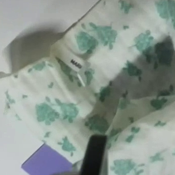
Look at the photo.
Q1. i need the depth for the small tag near [69, 61]
(in mm) Roughly is fine. Just the number.
A1. 240

Q2. Depth reading at the surface at [100, 28] in mm? Roughly is fine. Just the number.
A2. 233

Q3. From where this photo was taken, how far away is the surface at [160, 95] in mm? Roughly is fine. Just the number.
A3. 235

Q4. How far does the surface at [103, 68] lie from the point of view of this shot in mm? Roughly is fine. Just the number.
A4. 243

Q5. From where this photo was taken, how far away is the surface at [73, 117] in mm? Roughly is fine. Just the number.
A5. 242

Q6. how far away is the surface at [148, 45] from the camera in this shot
(in mm) Roughly is fine. Just the number.
A6. 228

